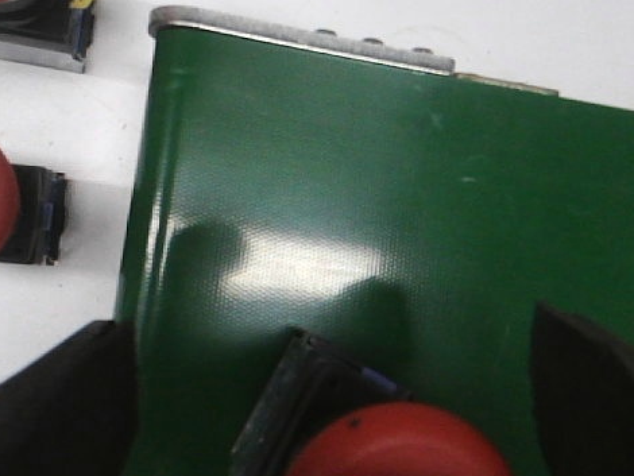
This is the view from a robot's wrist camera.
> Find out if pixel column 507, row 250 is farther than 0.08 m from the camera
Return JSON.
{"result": true}
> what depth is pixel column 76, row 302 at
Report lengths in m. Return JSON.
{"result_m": 0.227}
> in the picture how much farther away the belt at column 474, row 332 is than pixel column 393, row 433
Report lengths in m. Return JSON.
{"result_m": 0.079}
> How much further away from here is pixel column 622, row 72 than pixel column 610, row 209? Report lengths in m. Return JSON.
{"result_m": 0.081}
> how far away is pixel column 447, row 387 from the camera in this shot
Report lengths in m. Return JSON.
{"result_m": 0.176}
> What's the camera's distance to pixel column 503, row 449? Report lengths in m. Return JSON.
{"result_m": 0.177}
